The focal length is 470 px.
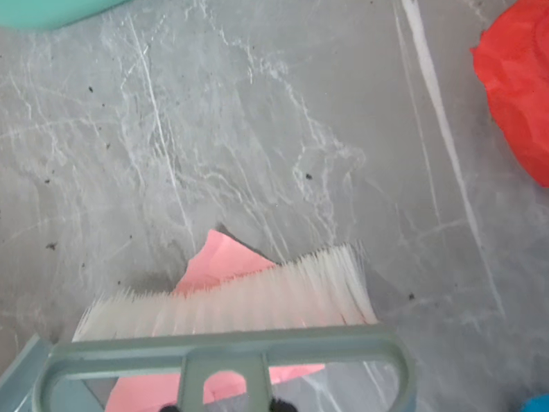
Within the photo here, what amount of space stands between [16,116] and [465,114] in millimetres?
208

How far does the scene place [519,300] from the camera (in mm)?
175

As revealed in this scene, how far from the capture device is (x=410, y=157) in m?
0.189

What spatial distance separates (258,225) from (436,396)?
0.278ft

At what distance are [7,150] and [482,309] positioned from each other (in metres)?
0.219

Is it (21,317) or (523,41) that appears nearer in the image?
(523,41)

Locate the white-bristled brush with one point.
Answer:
(226, 308)

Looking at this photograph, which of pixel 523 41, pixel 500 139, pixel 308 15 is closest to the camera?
pixel 523 41

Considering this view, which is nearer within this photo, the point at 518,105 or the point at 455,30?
the point at 518,105

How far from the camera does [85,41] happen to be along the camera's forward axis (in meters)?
0.225

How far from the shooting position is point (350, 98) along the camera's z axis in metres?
0.197

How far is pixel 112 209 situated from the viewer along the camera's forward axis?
20.5 centimetres

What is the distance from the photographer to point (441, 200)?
0.185 meters

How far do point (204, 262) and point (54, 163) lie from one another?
0.089 metres

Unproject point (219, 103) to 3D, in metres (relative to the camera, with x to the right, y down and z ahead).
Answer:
(-0.026, -0.044, 0.206)

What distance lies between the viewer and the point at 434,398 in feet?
0.571

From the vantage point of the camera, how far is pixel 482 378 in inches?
6.81

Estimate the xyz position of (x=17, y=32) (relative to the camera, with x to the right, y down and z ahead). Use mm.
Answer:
(-140, -88, 233)
